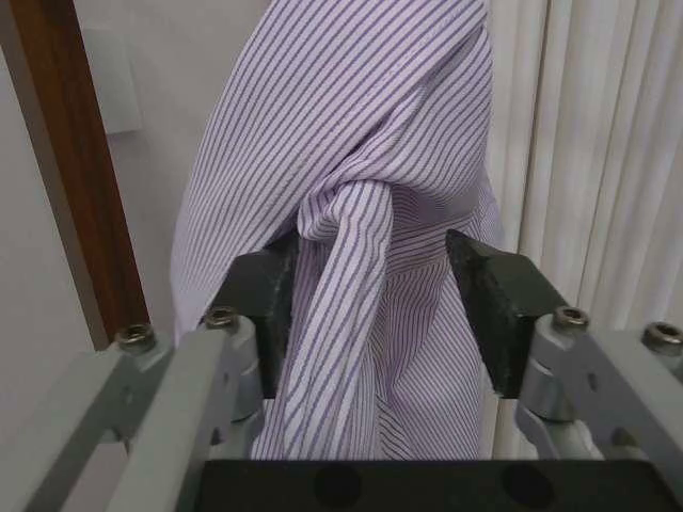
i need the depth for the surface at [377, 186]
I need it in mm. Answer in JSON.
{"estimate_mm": 155}

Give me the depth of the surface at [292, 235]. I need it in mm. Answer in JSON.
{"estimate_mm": 170}

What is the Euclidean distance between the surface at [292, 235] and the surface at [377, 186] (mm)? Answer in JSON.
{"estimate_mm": 40}

